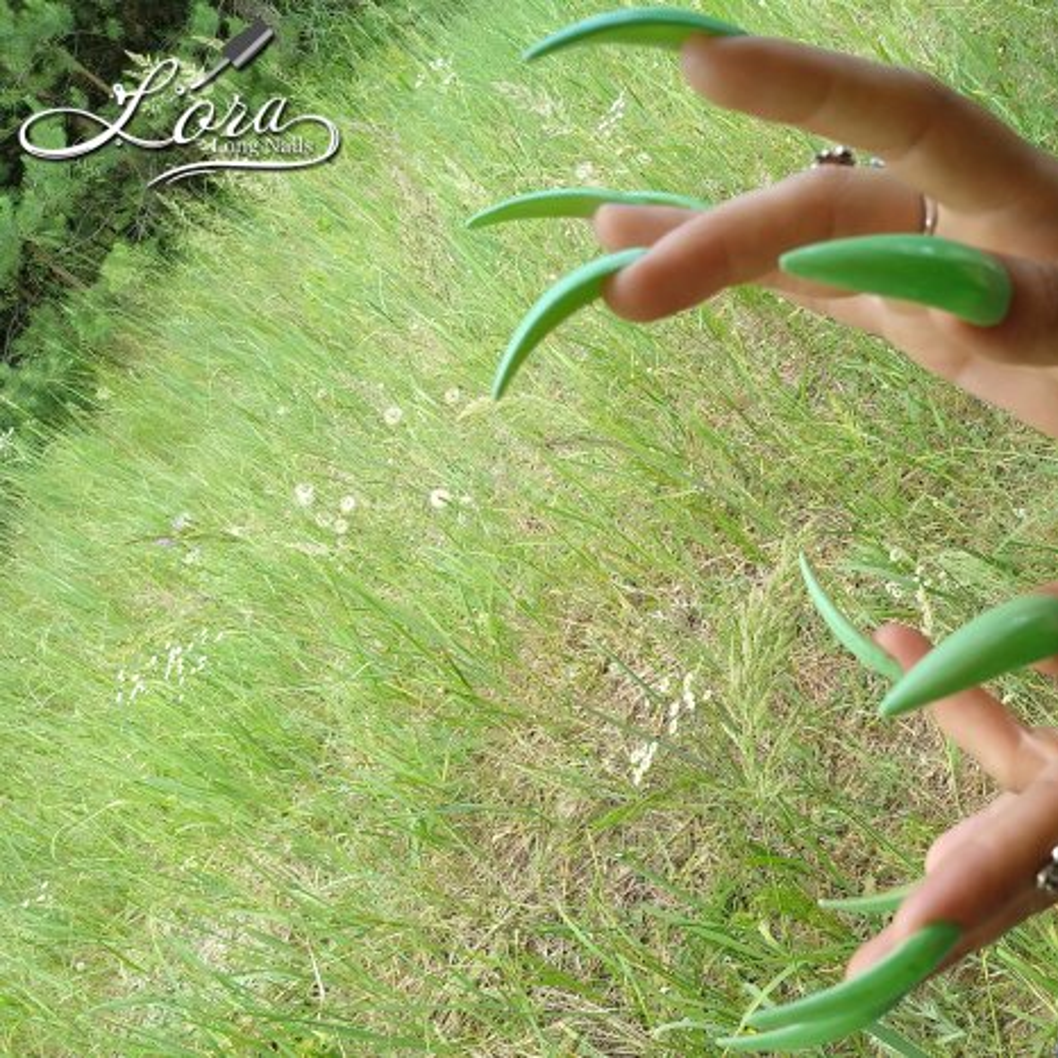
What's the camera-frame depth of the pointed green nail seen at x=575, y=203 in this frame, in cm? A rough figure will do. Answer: 39
